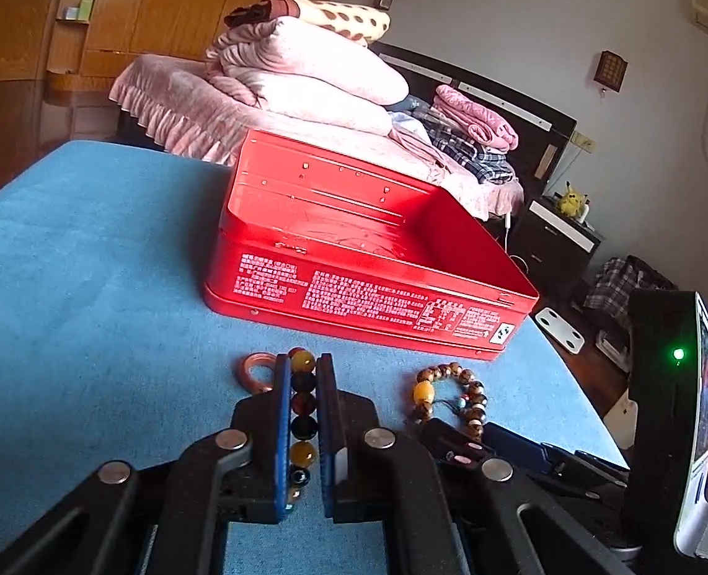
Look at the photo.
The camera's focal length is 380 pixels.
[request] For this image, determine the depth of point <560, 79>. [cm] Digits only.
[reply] 203.6
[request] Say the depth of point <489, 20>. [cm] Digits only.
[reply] 223.3
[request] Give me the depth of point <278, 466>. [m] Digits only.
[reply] 0.070
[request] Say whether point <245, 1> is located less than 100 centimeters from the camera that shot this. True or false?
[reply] False
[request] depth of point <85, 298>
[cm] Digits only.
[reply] 18.7
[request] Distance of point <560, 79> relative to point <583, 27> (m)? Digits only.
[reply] 0.465
